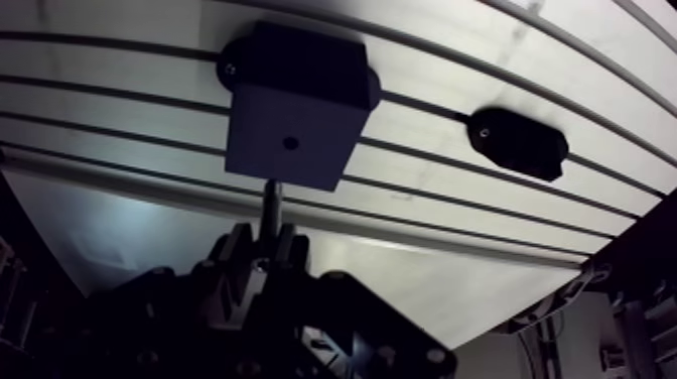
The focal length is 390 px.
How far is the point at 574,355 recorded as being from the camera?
2305mm

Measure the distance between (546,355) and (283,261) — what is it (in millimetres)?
2629

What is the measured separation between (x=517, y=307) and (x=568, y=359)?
2.400 metres

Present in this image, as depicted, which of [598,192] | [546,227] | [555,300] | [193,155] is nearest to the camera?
[193,155]

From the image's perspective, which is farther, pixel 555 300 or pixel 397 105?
pixel 555 300

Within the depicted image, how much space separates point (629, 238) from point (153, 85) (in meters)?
3.038

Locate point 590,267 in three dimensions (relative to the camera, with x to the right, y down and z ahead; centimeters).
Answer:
(39.7, 10.5, 49.5)

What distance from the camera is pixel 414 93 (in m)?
0.275

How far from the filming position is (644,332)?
295.2 centimetres

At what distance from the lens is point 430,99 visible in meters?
0.278

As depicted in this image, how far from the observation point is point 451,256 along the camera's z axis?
1.473ft

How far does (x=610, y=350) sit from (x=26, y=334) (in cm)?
578.2

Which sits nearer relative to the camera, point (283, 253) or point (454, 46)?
point (283, 253)

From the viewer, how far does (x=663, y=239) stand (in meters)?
2.211

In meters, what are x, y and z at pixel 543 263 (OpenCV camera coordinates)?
(0.291, 0.088, 0.476)

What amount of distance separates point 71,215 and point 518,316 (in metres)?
0.728

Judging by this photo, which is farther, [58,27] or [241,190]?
[241,190]

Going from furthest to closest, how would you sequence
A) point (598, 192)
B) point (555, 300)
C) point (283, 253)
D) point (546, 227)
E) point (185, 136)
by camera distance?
point (555, 300), point (546, 227), point (598, 192), point (185, 136), point (283, 253)

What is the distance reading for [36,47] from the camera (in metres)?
0.229

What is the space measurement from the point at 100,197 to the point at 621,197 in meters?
0.595

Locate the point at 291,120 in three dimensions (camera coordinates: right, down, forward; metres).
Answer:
(-0.024, -0.044, 0.210)

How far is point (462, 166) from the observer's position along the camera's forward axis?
342 millimetres

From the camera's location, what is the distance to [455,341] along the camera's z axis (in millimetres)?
727
